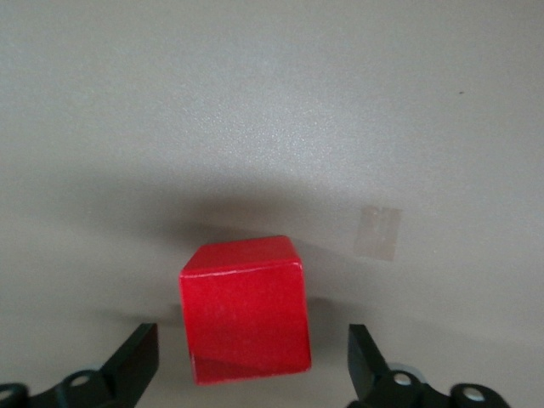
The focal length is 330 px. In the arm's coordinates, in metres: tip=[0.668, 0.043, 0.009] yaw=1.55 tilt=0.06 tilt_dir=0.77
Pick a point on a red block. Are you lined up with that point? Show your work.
Red block: at (245, 310)
Where the gripper would land: (253, 332)
Offset right in the image: about -0.002 m
Offset up in the image: about 0.026 m
Image right, in the arm's axes = (cos(yaw), sin(yaw)) = (cos(1.55), sin(1.55)) = (0.021, 1.000)
Image up, in the arm's axes = (-sin(yaw), cos(yaw)) = (-1.000, 0.021)
Move = offset right * image right + offset up * image up = -0.002 * (0.021, 1.000) + 0.026 * (-1.000, 0.021) = (-0.026, -0.001) m
New position = tip + move = (0.668, 0.043) + (-0.026, -0.001) = (0.642, 0.042) m
Length of the move = sqrt((-0.026)^2 + (-0.001)^2) = 0.026 m
Lined up (within 0.02 m)? 0.026 >= 0.02, so no
